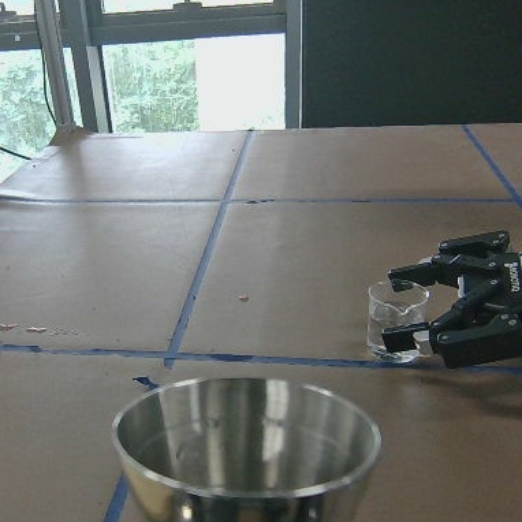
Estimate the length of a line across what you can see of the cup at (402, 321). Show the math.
True size ~ 4.5 cm
Edges: (368, 320), (422, 322)
Size in pixels = sqrt((422 - 368)**2 + (322 - 320)**2) = 54 px
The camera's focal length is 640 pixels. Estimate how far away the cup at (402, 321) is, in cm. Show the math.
Depth = focal length * true size / size in pixels = 640 * 4.5 / 54 = 53.3 cm
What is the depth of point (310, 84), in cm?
159.4
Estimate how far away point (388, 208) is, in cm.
86.4
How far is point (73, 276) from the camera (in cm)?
75.0
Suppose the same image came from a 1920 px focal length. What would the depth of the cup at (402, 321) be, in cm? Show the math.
Depth = focal length * true size / size in pixels = 1920 * 4.5 / 54 = 160.0 cm
